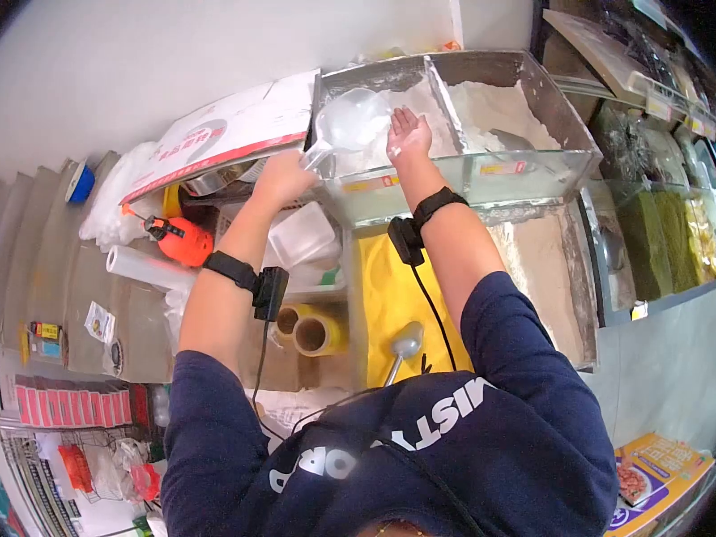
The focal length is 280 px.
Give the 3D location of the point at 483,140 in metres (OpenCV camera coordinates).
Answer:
(0.309, -0.314, 0.572)

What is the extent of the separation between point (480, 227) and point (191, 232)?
0.833 metres

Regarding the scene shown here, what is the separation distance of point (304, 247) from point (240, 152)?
36.2 centimetres

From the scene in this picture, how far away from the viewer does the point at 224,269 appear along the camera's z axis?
0.918ft

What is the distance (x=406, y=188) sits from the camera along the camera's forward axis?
14.63 inches

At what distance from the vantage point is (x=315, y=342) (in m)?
0.594

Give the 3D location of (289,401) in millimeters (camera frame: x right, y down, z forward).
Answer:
(-322, 632, 1178)

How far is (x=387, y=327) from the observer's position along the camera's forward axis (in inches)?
25.91

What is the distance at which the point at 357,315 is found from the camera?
0.638 metres

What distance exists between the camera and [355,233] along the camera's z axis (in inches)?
27.18

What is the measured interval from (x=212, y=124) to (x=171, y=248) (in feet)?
1.342

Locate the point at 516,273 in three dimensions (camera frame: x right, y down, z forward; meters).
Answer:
(0.424, 0.009, 0.648)

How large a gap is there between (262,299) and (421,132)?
335mm

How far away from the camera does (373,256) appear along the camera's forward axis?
2.342ft

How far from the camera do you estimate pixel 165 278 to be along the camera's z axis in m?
0.771

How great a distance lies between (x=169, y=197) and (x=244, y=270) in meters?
0.645

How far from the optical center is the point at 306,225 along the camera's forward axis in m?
0.798
